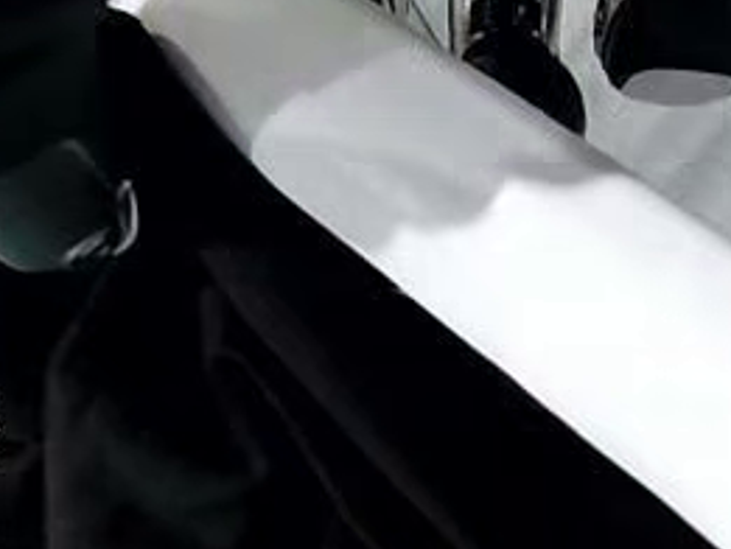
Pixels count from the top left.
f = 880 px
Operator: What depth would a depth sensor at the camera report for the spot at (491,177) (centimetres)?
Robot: 8.8
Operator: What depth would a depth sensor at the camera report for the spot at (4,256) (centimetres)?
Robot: 9.7
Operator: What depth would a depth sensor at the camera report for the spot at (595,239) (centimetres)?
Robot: 8.4
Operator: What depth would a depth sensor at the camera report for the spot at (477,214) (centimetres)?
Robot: 8.8
